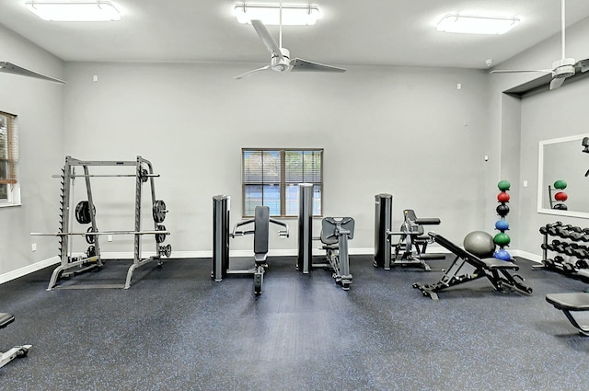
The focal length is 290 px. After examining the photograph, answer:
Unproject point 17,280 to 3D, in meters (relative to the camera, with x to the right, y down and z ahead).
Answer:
(-3.84, 1.17, 4.05)

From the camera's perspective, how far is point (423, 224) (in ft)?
16.4

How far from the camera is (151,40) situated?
4359 mm

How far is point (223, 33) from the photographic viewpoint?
4199 mm

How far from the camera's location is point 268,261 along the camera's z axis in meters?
4.98

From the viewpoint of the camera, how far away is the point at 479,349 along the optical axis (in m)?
2.38

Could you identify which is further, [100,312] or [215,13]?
[215,13]

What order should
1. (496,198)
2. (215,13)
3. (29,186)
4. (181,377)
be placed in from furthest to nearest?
(496,198) > (29,186) > (215,13) > (181,377)

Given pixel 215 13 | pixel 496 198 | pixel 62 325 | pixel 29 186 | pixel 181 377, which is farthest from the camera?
pixel 496 198

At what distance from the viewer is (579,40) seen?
13.0ft

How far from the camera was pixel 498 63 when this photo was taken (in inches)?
206

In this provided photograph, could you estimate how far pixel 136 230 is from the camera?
13.2 ft

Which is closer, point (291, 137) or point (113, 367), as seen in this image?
point (113, 367)

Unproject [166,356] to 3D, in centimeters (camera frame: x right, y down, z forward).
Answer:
(-100, 125, 227)

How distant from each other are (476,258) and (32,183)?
248 inches

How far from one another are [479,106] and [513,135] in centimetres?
80

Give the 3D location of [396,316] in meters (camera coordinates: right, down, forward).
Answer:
(1.03, 1.22, 2.96)

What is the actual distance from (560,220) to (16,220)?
816 centimetres

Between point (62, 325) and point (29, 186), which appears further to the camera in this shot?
point (29, 186)

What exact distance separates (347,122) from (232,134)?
6.88 ft

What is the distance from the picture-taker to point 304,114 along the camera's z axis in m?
5.30

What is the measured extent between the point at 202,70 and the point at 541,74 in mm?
5422

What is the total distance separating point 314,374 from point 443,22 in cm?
440
